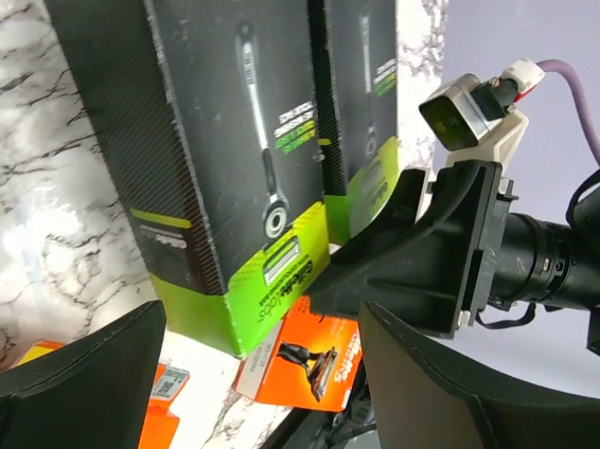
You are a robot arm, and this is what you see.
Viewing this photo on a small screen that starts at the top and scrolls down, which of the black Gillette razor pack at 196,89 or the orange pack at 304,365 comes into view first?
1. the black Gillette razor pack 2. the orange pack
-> 1
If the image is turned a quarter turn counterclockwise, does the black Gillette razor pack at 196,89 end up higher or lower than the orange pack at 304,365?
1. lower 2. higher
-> 1
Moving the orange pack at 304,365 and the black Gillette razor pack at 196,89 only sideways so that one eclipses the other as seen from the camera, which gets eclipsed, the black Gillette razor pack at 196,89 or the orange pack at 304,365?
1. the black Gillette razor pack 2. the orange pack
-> 2
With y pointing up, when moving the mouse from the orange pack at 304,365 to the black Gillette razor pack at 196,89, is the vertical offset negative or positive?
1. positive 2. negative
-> 1
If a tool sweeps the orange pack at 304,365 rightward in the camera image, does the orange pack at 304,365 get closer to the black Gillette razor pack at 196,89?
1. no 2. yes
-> 1
